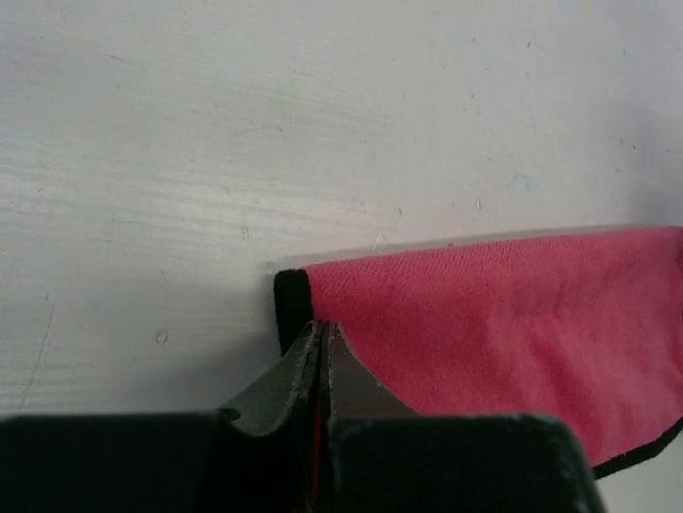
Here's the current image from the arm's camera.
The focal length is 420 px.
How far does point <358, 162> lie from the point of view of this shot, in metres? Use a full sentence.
Point <358, 162> is at a depth of 0.182 m.
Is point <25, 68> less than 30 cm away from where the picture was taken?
Yes
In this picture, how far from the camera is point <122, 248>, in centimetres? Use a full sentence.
Relative to the camera, point <122, 248> sits at a depth of 13.7 cm.
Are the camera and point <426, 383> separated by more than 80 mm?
Yes
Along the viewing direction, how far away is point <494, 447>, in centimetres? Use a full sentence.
The z-distance from the camera to point <494, 447> is 3.2 cm.
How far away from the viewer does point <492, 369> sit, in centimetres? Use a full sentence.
Measured from the camera, point <492, 369> is 18.6 cm away.
